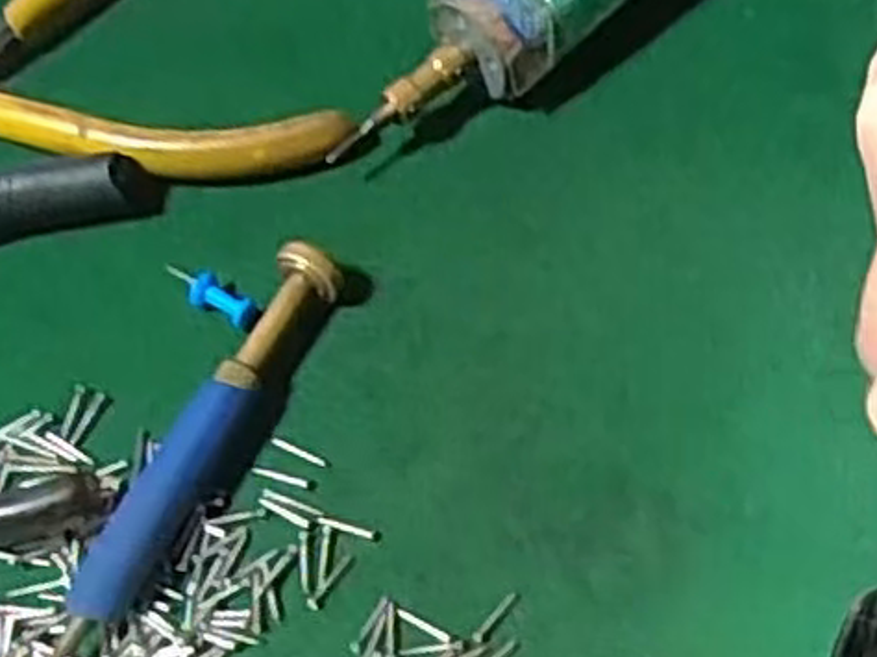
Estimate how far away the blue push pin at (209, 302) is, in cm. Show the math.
Opposite edges: (170, 273), (256, 318)
Real span ≈ 2.1 cm
Span in the image = √((256 − 170)² + (318 − 273)²) = 97 px
Focal length ≈ 1260 px
Distance = focal length × real span ÷ span in the image = 1260 × 2.1 ÷ 97 = 27.3 cm
